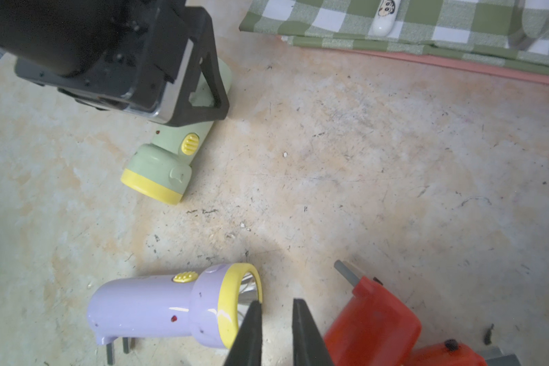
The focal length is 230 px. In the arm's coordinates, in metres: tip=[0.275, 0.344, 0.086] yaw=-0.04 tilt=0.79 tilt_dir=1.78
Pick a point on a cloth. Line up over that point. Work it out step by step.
Cloth: pixel (315, 3)
Spot straight below the gripper: (304, 283)
Offset right in the image ~ 0.019 m
Offset up in the image ~ 0.213 m
Image right, in the arm's axes = (cos(yaw), sin(yaw)) = (cos(-0.04), sin(-0.04)) = (0.999, -0.040)
Image up, in the arm's axes = (-sin(yaw), cos(yaw)) = (0.040, 0.999)
Move = offset right * image right + offset up * image up = 0.019 * (0.999, -0.040) + 0.213 * (0.040, 0.999) = (0.028, 0.212) m
New position = tip + move = (0.275, 0.344) + (0.028, 0.212) = (0.303, 0.556) m
Distance to move = sqrt(0.028**2 + 0.212**2) = 0.214 m
Already lined up (within 0.02 m)? 0.214 >= 0.02, so no
